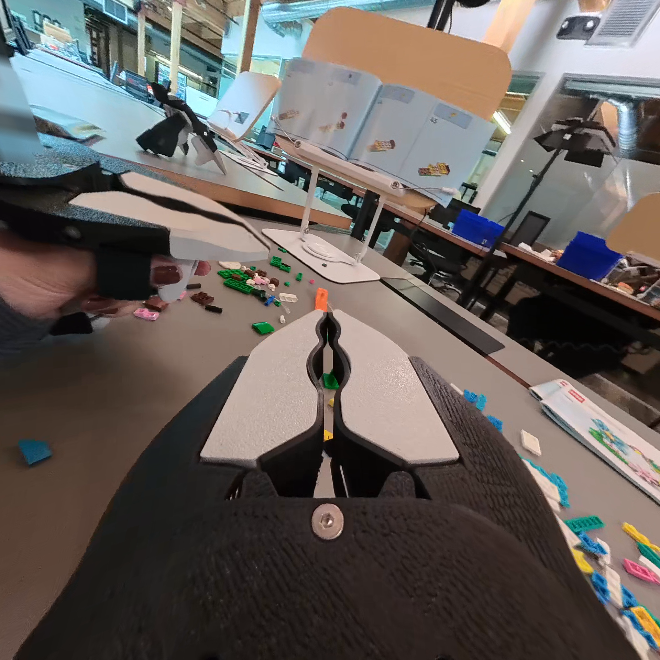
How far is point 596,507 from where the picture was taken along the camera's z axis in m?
0.24

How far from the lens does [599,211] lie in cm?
281.7

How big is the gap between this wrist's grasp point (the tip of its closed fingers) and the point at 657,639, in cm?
26.8

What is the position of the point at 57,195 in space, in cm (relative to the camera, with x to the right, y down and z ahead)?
(-12.2, -6.0, 12.4)

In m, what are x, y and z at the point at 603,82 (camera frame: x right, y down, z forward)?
(2.650, -2.403, 2.687)

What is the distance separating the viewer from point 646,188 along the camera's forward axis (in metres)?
2.58

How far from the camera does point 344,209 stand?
304.0cm

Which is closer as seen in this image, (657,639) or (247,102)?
(657,639)

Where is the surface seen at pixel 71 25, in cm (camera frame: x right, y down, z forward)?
(-406.4, -478.2, 435.1)

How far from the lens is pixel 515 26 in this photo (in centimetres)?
211.5

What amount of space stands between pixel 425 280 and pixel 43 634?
3087 mm

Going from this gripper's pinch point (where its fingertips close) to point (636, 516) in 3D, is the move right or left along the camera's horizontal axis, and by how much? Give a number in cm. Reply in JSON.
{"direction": "right", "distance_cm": 27.6}

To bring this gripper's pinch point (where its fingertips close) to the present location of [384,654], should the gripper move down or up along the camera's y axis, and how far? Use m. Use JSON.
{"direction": "down", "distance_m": 0.053}

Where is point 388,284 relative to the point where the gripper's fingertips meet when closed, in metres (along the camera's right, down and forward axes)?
(0.120, -0.084, 0.429)

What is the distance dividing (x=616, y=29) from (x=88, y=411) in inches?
180.40

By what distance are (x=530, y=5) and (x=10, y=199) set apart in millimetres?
3480

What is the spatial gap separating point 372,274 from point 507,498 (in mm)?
535

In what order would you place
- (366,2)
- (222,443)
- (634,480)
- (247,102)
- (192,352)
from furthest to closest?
(366,2), (247,102), (634,480), (192,352), (222,443)

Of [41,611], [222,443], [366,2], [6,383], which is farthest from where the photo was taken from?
[366,2]

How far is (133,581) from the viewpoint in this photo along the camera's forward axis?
0.04 metres

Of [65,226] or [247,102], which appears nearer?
[65,226]

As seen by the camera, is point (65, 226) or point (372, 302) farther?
point (372, 302)

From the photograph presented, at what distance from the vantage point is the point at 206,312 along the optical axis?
10.85 inches

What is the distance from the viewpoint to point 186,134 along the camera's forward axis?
601mm

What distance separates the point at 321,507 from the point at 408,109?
53.9cm

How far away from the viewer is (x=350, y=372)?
8.7 centimetres

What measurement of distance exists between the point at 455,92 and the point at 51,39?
657.6cm
